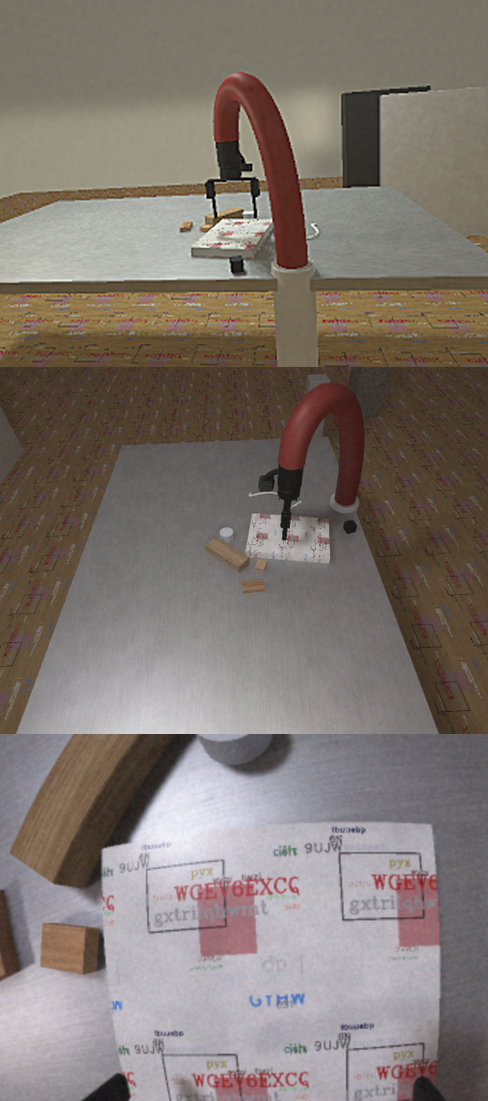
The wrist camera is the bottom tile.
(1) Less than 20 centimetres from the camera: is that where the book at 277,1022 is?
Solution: yes
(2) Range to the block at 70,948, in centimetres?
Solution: Close to 17.6 centimetres.
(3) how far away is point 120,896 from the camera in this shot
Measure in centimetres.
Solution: It's roughly 16.3 centimetres from the lens.
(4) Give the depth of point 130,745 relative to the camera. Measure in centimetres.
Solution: About 15.9 centimetres.
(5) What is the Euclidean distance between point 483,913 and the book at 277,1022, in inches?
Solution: Somewhere around 4.9 inches.
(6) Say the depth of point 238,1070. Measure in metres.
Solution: About 0.150 metres.
